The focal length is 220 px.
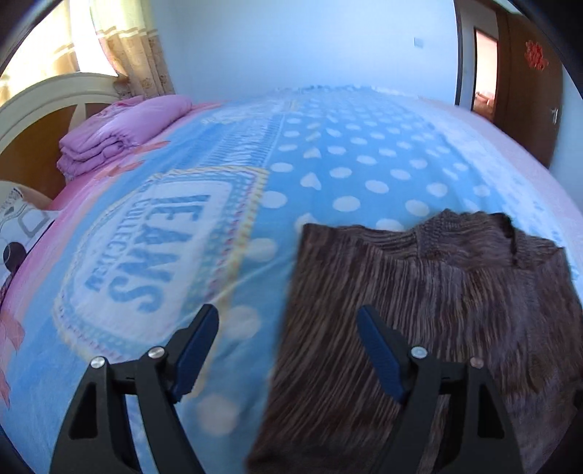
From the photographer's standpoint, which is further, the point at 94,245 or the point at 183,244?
the point at 94,245

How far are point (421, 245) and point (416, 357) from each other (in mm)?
145

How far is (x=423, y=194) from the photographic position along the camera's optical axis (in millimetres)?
239

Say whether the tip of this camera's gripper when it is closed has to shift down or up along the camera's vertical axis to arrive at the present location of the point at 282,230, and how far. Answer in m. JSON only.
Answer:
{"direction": "up", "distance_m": 0.052}

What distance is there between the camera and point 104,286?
0.20 metres

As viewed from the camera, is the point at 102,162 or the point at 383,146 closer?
the point at 383,146

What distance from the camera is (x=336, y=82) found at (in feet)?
4.75

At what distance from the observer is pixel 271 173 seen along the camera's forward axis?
29.2 centimetres

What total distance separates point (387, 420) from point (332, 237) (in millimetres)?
154

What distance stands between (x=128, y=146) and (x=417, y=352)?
0.82 metres

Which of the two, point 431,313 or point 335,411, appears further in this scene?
point 431,313

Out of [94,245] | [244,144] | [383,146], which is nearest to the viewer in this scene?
[94,245]

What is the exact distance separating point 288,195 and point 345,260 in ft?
0.38

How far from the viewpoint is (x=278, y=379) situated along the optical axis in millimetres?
124

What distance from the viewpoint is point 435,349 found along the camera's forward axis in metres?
0.12

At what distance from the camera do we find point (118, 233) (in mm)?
258

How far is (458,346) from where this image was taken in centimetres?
11.4

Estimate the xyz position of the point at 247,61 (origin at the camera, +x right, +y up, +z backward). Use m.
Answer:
(-0.317, 1.575, -1.371)

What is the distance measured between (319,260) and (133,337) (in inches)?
7.05

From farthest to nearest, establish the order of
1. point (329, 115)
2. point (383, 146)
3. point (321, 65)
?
point (321, 65)
point (329, 115)
point (383, 146)

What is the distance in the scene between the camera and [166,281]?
0.19 m

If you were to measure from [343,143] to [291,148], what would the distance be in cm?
9.3

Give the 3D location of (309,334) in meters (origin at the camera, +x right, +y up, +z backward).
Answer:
(0.016, -0.058, -0.142)

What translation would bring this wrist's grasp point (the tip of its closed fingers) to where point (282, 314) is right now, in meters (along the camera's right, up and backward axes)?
(-0.001, -0.015, -0.031)

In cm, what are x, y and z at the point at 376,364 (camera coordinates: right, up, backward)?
(3.8, -4.8, -7.9)

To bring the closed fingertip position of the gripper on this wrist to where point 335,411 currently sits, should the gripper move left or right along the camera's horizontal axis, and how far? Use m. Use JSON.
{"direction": "right", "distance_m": 0.031}

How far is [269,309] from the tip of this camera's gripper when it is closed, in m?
0.04
